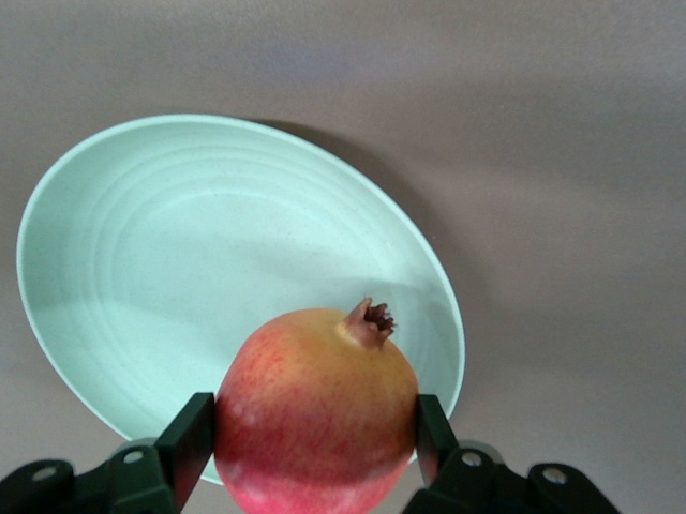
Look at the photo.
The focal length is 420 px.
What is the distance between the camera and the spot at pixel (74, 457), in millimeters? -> 320 mm.
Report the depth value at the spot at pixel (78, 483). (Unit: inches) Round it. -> Maybe 4 in.
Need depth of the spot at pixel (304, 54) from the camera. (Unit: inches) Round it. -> I'd estimate 6 in.
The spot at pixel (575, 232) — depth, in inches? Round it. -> Its depth is about 7 in.
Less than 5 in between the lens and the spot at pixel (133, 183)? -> nope
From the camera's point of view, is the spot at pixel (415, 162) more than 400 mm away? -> nope
